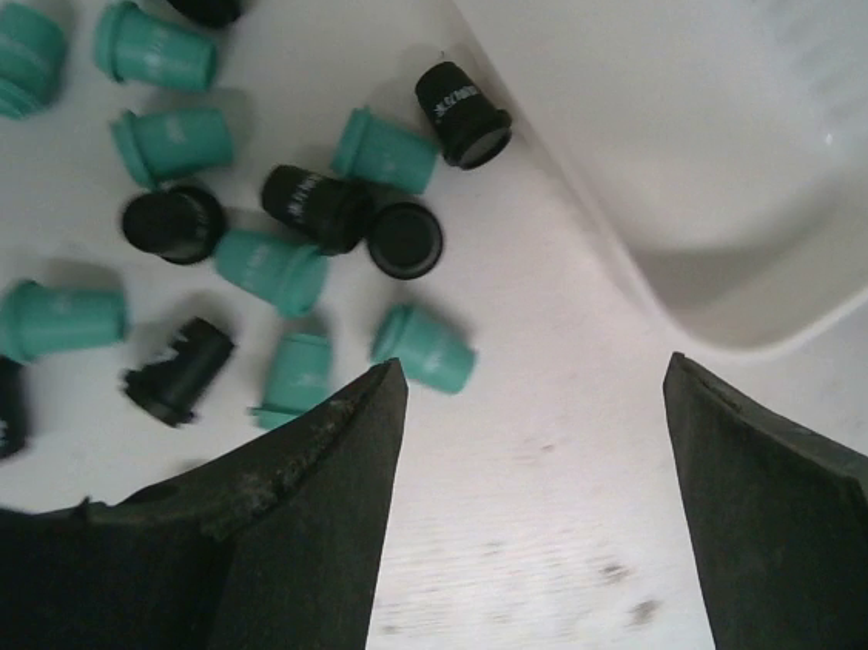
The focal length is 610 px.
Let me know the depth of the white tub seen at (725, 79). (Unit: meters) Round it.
0.31 m
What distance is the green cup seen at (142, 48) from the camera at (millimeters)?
253 mm
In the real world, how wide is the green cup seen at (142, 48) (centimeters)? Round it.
3 cm
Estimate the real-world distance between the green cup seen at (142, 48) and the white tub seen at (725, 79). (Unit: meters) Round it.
0.27 m
